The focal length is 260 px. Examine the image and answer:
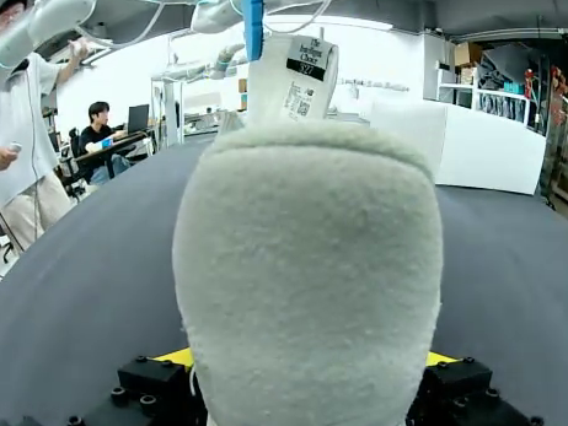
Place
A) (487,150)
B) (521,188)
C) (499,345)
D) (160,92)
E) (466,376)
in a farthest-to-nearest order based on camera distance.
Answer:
(160,92)
(521,188)
(487,150)
(499,345)
(466,376)

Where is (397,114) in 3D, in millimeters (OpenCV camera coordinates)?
(240, -224, 500)

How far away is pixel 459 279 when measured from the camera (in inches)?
6.73

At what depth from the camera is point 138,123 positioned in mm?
1895

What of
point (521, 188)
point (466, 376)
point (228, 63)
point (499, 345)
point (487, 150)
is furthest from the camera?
point (228, 63)

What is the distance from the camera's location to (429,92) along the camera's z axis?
382.3 cm

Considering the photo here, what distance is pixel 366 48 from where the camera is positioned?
365.7cm

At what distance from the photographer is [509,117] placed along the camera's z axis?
85.23 inches

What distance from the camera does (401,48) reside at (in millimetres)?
3635

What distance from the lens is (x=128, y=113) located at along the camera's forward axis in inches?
68.98

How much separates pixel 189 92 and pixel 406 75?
3.740 meters

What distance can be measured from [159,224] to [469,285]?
1.061 feet

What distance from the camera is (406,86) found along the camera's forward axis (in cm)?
338.8

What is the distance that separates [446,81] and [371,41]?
1.547 meters

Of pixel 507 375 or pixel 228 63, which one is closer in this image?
pixel 507 375

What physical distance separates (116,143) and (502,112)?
13.644ft

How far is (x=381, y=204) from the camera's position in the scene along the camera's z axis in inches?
1.90

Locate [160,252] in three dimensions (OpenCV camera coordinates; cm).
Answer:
(-12.0, 3.4, 22.7)

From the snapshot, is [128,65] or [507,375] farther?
[128,65]

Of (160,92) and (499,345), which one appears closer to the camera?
(499,345)

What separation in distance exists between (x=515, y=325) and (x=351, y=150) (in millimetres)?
189

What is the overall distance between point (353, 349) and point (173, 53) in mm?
2085

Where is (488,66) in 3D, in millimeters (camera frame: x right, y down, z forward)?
(2634, -2157, 2250)
